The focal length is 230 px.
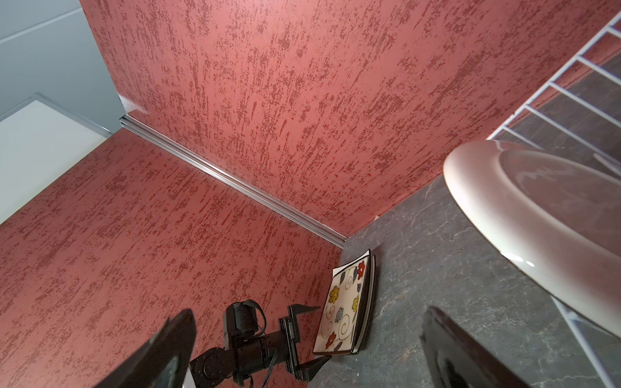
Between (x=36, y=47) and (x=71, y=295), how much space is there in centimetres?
172.3

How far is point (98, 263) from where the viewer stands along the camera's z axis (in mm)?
653

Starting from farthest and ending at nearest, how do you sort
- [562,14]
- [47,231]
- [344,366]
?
[47,231]
[344,366]
[562,14]

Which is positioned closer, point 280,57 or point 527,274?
point 527,274

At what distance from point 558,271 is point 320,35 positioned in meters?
0.45

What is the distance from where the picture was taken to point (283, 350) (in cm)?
49.5

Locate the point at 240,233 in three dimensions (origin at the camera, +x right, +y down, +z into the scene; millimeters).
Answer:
(-254, 135, 840)

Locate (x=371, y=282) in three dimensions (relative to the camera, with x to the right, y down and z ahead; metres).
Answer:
(0.144, 0.197, 0.565)

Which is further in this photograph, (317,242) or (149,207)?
(317,242)

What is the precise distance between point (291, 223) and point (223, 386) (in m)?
0.51

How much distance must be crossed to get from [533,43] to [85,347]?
1.08 m

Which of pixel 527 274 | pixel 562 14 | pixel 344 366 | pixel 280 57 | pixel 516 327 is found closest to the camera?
pixel 527 274

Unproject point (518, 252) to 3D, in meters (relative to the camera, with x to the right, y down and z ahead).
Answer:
(0.120, 0.032, 0.138)

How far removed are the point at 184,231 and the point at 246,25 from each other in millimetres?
611

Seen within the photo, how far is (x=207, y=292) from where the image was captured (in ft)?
2.37

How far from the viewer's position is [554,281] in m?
0.13

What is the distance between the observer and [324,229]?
0.95m

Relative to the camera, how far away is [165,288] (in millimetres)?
687

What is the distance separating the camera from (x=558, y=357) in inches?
9.26

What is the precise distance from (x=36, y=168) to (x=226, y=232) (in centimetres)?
59.9

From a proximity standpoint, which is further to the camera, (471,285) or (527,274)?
(471,285)

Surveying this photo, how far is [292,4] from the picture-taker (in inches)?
15.88

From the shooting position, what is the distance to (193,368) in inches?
16.53
